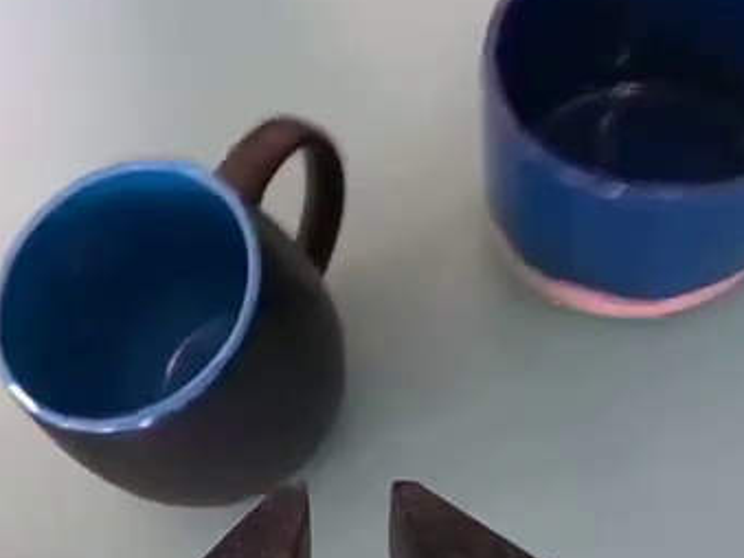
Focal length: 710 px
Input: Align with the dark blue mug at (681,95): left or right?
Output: Right.
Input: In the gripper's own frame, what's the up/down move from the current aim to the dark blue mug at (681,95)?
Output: 6.8 centimeters up.
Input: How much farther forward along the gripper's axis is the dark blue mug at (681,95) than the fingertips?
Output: 19.9 centimeters.
